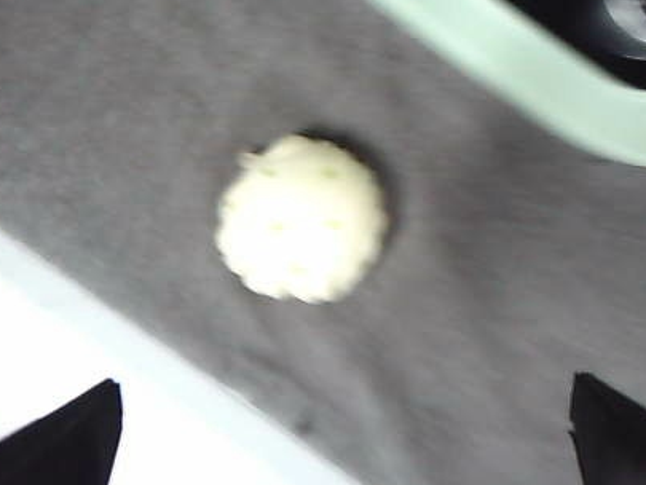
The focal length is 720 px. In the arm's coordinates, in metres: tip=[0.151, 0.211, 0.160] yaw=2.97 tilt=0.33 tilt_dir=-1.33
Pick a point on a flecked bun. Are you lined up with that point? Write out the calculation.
Flecked bun: pixel (300, 217)
Where the gripper would land: (398, 283)
Offset right in the image ≈ -0.030 m
Offset up in the image ≈ 0.026 m
Image right, in the arm's axes = (cos(yaw), sin(yaw)) = (cos(2.97), sin(2.97)) = (-0.985, 0.171)
Image up, in the arm's axes = (-sin(yaw), cos(yaw)) = (-0.171, -0.985)
Move = offset right × image right + offset up × image up = -0.030 × (-0.985, 0.171) + 0.026 × (-0.171, -0.985) = (0.025, -0.031) m
Goal = tip + move = (0.151, 0.211) + (0.025, -0.031) = (0.176, 0.180) m
Length of the move = √(0.025² + (-0.031)²) = 0.040 m
Lined up (within 0.02 m)? 0.040 ≥ 0.02, so no
